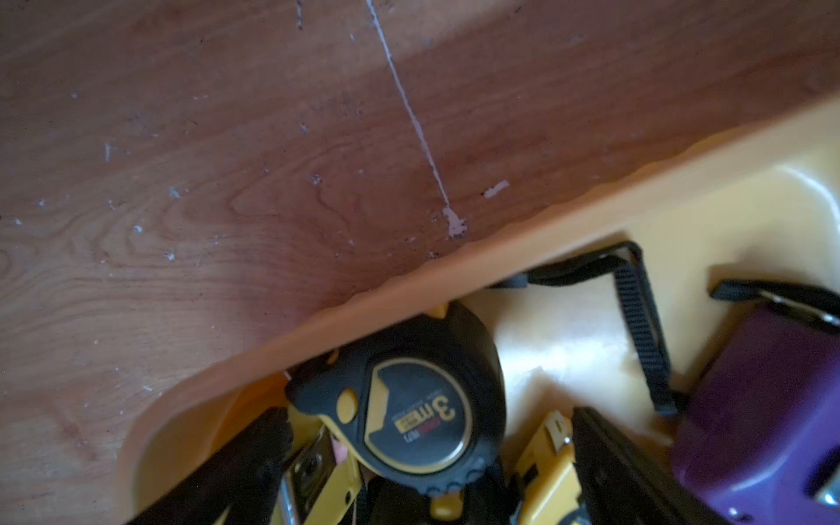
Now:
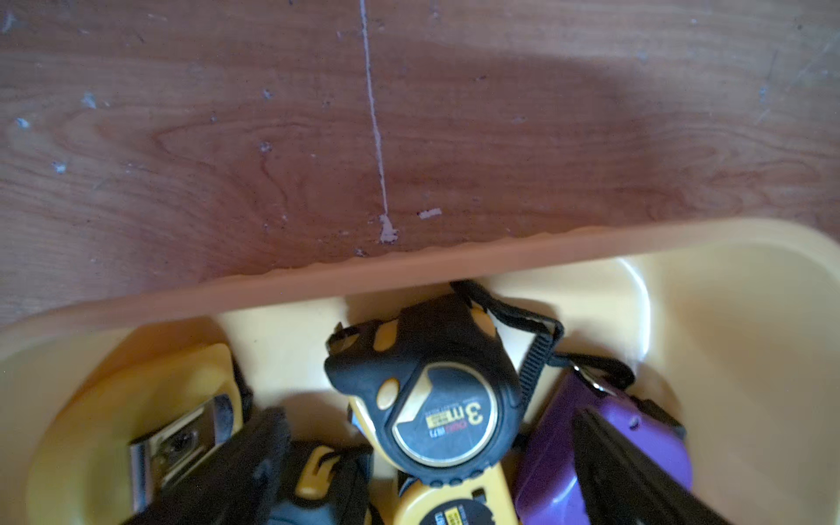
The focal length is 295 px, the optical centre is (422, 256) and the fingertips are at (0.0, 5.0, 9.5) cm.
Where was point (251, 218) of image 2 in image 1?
[322, 251]
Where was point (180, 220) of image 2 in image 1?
[266, 272]
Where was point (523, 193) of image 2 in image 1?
[604, 126]
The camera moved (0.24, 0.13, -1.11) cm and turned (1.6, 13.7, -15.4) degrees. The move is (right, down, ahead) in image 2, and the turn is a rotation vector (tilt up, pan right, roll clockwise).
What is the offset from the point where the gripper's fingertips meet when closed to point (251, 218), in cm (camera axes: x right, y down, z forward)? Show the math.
In image 1: (322, 251)
Lens distortion: small
Without the rotation = (322, 251) rotated by (-1.6, -13.7, 15.4) degrees = (240, 219)
Parallax in x = 240 − 251 = -11 px
Pixels from centre = 240 − 422 = -182 px
Depth = (focal length × move right − pixels from centre × move ahead) ÷ parallax = (295 × 0.24 − (-182) × (-1.11)) ÷ (-11) = (70.8 − 202.02) ÷ (-11) = -131.22 ÷ (-11) = 11.9 cm
Right of the camera = (x − centre x) × depth ÷ focal length = (251 − 422) × 11.9 ÷ 295 = -6.9 cm
Down from the camera = (y − centre y) × depth ÷ focal length = (218 − 256) × 11.9 ÷ 295 = -1.5 cm
Offset = (right, down, depth) − fingertips = (-6.9, -1.5, 11.9) − (0.0, 5.0, 9.5) = (-6.9, -6.5, 2.4) cm
Between the fingers? no
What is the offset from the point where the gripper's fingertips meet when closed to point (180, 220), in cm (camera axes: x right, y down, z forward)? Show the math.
In image 1: (266, 272)
Lens distortion: small
Without the rotation = (266, 272) rotated by (-1.6, -13.7, 15.4) degrees = (162, 224)
Parallax in x = 162 − 180 = -18 px
Pixels from centre = 162 − 422 = -260 px
Depth = (focal length × move right − pixels from centre × move ahead) ÷ parallax = (295 × 0.24 − (-260) × (-1.11)) ÷ (-18) = (70.8 − 288.6) ÷ (-18) = -217.8 ÷ (-18) = 12.1 cm
Right of the camera = (x − centre x) × depth ÷ focal length = (180 − 422) × 12.1 ÷ 295 = -9.9 cm
Down from the camera = (y − centre y) × depth ÷ focal length = (220 − 256) × 12.1 ÷ 295 = -1.5 cm
Offset = (right, down, depth) − fingertips = (-9.9, -1.5, 12.1) − (0.0, 5.0, 9.5) = (-9.9, -6.5, 2.6) cm
Between the fingers? no
